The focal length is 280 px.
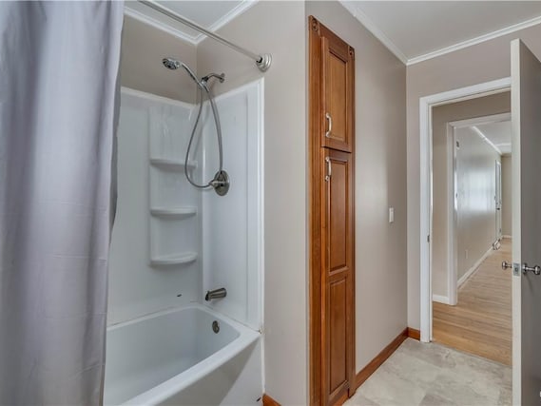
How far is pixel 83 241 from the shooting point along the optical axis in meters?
0.78

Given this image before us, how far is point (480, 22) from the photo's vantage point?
1919 millimetres

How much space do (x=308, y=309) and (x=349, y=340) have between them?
481mm

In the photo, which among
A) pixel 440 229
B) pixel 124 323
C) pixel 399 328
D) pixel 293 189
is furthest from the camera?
pixel 440 229

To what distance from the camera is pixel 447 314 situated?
2.96m

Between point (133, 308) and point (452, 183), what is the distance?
3.46 metres

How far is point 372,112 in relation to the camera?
200cm

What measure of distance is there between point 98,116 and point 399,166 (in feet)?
7.28

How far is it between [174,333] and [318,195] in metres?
1.43

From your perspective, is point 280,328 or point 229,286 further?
point 229,286

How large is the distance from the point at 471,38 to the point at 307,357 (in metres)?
2.55

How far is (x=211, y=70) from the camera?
203 centimetres

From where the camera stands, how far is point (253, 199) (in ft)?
5.63

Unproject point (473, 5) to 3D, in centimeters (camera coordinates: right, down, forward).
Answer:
(131, -127, 176)

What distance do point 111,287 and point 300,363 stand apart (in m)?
1.24

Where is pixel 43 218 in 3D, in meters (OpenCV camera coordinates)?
(-0.59, 0.04, 0.73)

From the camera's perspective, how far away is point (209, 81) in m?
2.03

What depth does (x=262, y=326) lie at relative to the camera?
1.68 m

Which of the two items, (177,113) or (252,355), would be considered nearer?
(252,355)

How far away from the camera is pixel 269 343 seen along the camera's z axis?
1638 millimetres

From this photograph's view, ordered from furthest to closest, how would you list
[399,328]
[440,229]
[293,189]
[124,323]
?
1. [440,229]
2. [399,328]
3. [124,323]
4. [293,189]

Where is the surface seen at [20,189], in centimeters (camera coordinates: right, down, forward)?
(-63, -3, 71)
